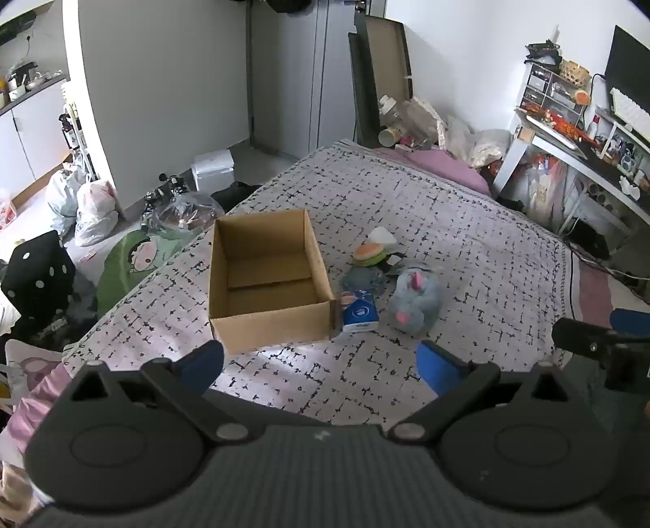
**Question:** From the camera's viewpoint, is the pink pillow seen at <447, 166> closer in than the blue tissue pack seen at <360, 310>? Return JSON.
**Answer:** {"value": false}

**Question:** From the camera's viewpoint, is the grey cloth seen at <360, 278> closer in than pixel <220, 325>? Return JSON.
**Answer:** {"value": false}

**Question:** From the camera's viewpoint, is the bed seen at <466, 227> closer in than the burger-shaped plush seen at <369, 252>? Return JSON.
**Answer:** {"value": false}

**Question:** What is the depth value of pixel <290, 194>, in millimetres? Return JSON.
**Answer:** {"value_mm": 665}

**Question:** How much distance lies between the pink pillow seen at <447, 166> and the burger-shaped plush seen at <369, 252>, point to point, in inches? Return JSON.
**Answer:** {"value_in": 19.5}

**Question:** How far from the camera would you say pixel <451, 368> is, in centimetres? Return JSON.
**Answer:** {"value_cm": 10.4}

